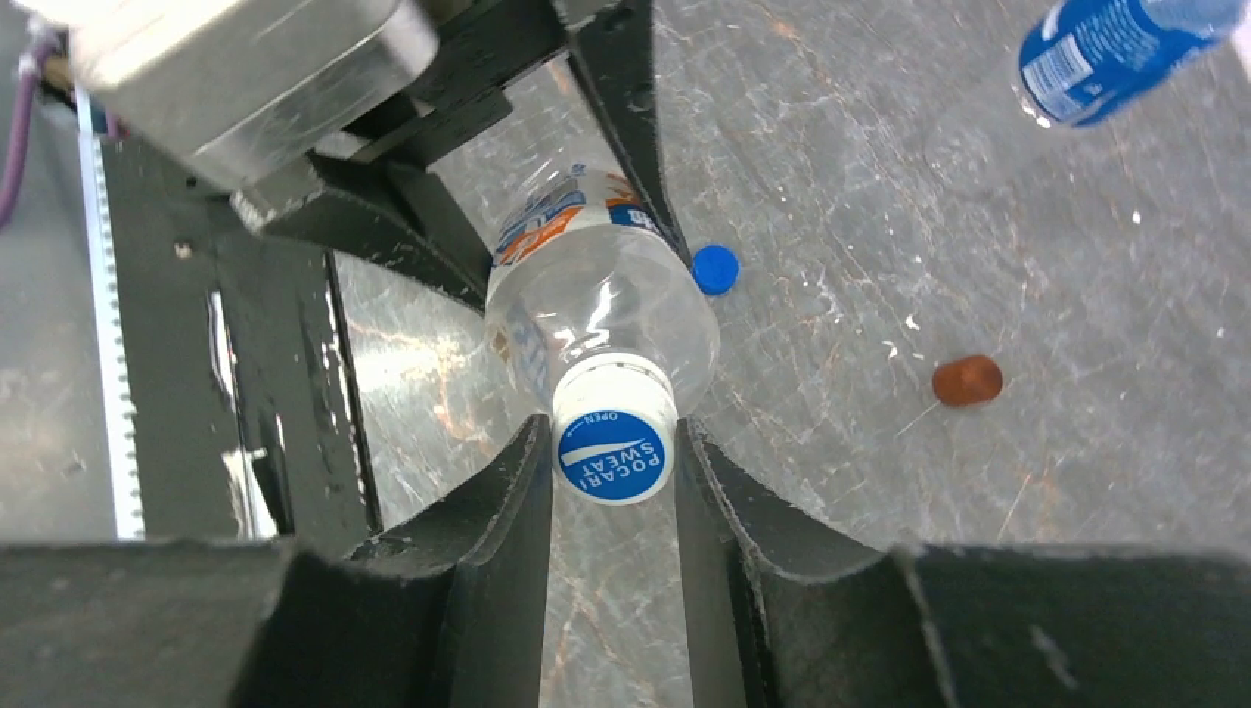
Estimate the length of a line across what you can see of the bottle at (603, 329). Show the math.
True span ≈ 6.0 cm
Opposite edges: (511, 377), (693, 283)
Span in the image = √((693 - 511)² + (377 - 283)²) = 205 px
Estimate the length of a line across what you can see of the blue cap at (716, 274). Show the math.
True span ≈ 3.1 cm
Opposite edges: (716, 245), (716, 294)
Span in the image = 294 - 245 = 49 px
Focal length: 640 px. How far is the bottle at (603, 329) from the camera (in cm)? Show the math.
Depth = focal length · true span / span in the image = 640 · 6.0 / 205 = 18.7 cm
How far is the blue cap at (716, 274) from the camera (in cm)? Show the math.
Depth = focal length · true span / span in the image = 640 · 3.1 / 49 = 40.5 cm
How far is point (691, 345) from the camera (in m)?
0.185
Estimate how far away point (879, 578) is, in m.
0.033
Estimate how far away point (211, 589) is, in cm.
3.3
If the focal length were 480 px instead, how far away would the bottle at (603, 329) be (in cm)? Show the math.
Depth = focal length · true span / span in the image = 480 · 6.0 / 205 = 14.0 cm
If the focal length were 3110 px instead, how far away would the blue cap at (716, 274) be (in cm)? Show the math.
Depth = focal length · true span / span in the image = 3110 · 3.1 / 49 = 196.8 cm
